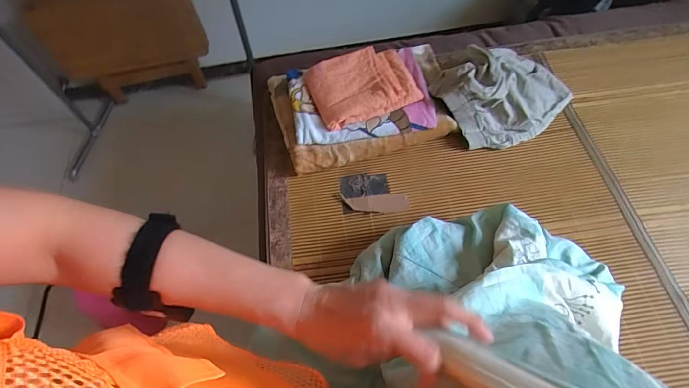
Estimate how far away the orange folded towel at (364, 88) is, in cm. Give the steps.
Opposite edges: (312, 101), (408, 70)
Actual size ≈ 23.7 cm
Size in the image = √((408 − 312)² + (101 − 70)²) = 101 px
Focal length ≈ 390 px
Depth = focal length × actual size / size in the image = 390 × 23.7 / 101 = 91.5 cm
